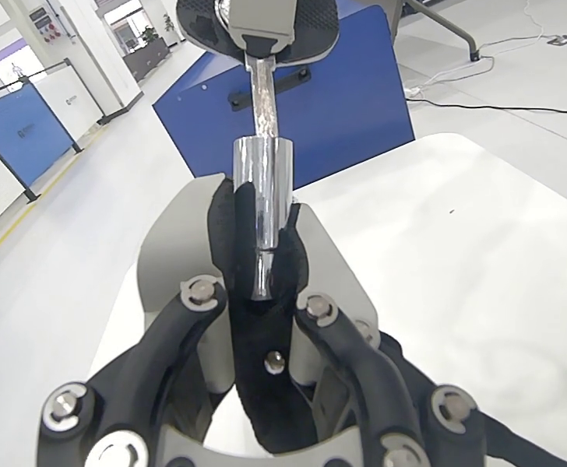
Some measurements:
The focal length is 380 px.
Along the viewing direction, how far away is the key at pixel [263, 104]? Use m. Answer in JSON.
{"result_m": 0.128}
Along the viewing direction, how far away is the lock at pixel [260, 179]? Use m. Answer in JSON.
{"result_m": 0.120}
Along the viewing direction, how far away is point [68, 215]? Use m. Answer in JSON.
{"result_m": 3.011}
